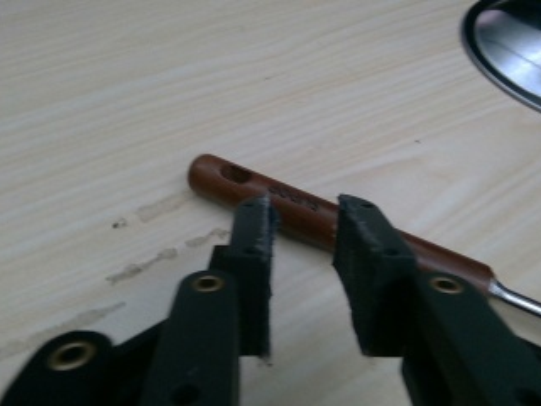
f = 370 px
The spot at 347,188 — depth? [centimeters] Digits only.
17.8

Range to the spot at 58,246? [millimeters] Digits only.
162

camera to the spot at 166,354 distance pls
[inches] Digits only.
2.2

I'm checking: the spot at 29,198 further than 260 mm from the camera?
no

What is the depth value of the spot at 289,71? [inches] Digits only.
8.8

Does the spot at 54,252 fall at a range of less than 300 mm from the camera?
yes

